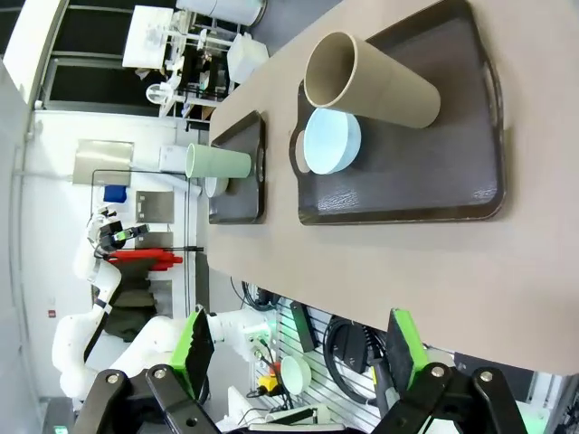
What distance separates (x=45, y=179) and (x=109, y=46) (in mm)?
2057

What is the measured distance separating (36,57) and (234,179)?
4276mm

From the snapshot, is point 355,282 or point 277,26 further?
point 277,26

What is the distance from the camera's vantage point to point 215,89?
306.4cm

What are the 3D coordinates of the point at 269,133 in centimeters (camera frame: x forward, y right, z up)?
(76.1, -5.8, 21.8)

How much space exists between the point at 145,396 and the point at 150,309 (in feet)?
14.04

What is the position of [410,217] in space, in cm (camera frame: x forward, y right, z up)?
(40.1, 14.9, 0.9)

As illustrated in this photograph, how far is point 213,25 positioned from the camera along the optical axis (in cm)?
307.4

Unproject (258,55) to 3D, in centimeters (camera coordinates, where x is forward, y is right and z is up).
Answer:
(260.2, -30.7, 148.1)

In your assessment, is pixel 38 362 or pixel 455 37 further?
pixel 38 362

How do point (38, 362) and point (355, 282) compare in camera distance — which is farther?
point (38, 362)

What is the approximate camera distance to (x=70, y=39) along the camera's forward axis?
3.35m

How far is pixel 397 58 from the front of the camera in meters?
0.42

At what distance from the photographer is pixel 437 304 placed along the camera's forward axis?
0.38m

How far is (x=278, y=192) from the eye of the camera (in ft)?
2.37

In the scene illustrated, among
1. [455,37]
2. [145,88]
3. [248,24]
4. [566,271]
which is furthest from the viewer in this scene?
[145,88]

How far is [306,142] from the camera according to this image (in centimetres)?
53.4

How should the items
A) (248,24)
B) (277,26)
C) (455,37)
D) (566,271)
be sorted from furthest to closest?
1. (248,24)
2. (277,26)
3. (455,37)
4. (566,271)

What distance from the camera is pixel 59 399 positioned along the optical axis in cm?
317.9

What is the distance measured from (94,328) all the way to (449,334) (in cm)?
106.3

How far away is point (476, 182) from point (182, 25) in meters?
3.54

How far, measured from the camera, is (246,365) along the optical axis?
3058 mm

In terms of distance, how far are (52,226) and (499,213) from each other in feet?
14.90
